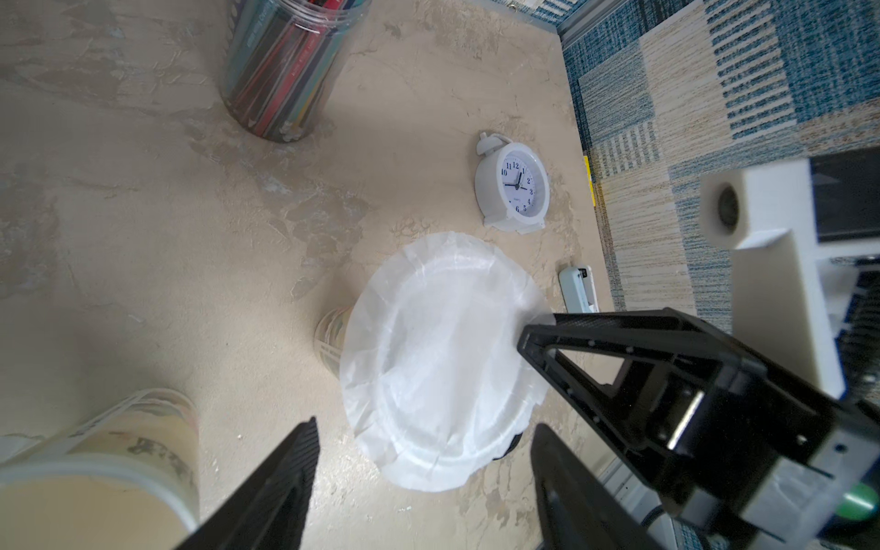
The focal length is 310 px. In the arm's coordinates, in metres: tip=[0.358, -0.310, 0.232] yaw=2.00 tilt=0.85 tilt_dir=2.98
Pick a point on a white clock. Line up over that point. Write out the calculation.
White clock: pixel (511, 184)
Spot straight below the gripper: (365, 409)
Gap right in the picture ≈ 0.249 m
Gap up in the picture ≈ 0.216 m
Picture right, in the arm's axes = (cos(yaw), sin(yaw)) = (cos(2.00), sin(2.00)) = (-0.416, 0.909)
Picture up, in the arm's axes = (-sin(yaw), cos(yaw)) = (-0.909, -0.416)
Move = gap right × picture right + gap up × picture up = 0.249 × (-0.416, 0.909) + 0.216 × (-0.909, -0.416) = (-0.300, 0.136) m
Goal = tip + move = (0.358, -0.310) + (-0.300, 0.136) = (0.058, -0.174) m
Length of the move = √((-0.300)² + 0.136²) = 0.329 m
Already lined up (within 0.02 m)? 0.329 ≥ 0.02, so no
